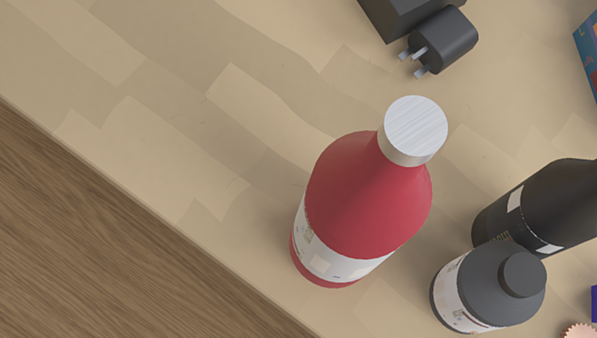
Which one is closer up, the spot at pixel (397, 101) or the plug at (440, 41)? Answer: It looks like the spot at pixel (397, 101) is nearer.
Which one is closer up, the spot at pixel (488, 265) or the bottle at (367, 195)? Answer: It looks like the bottle at (367, 195) is nearer.
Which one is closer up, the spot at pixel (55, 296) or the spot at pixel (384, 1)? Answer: It looks like the spot at pixel (384, 1) is nearer.
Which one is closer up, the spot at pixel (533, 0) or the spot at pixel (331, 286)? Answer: It looks like the spot at pixel (331, 286) is nearer.
